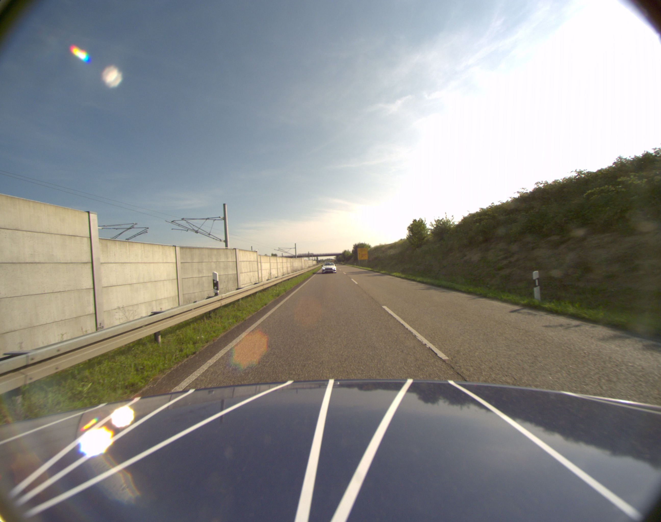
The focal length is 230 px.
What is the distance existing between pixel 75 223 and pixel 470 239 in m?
22.8

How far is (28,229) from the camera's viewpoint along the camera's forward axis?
7.30 metres

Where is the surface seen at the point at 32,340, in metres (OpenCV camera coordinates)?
(-9.35, 2.39, 7.24)

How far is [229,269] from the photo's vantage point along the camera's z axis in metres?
18.2

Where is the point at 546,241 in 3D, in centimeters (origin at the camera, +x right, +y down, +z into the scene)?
(1160, -120, 1252)

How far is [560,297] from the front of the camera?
8.44m

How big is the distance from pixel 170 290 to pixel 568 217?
2179cm

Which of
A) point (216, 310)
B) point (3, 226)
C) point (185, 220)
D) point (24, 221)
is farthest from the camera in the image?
point (185, 220)

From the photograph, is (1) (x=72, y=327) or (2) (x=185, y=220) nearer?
(1) (x=72, y=327)

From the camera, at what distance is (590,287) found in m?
7.91

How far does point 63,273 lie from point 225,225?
14.0 m

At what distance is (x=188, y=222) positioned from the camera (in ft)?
74.1

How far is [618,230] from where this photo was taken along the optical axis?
901 cm

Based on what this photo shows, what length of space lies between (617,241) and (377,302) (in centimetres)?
948

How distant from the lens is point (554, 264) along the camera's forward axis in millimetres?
9960

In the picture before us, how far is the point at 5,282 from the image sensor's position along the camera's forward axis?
6720mm

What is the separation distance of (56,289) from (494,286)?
723 inches

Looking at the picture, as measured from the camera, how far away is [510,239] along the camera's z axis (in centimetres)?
1582

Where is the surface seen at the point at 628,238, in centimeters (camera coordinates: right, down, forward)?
(1105, -93, 864)

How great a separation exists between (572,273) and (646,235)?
249 centimetres

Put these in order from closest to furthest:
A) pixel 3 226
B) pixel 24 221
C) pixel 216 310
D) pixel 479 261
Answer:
1. pixel 216 310
2. pixel 3 226
3. pixel 24 221
4. pixel 479 261

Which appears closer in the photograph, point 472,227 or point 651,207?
point 651,207

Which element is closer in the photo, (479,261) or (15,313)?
(15,313)
